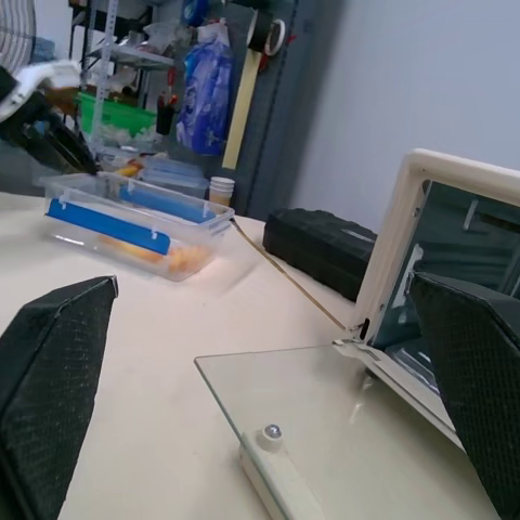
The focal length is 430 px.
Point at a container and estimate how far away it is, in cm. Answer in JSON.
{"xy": [167, 232], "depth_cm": 44.7}
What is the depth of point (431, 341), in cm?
9.4
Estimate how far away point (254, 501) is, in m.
0.23
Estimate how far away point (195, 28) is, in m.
1.38
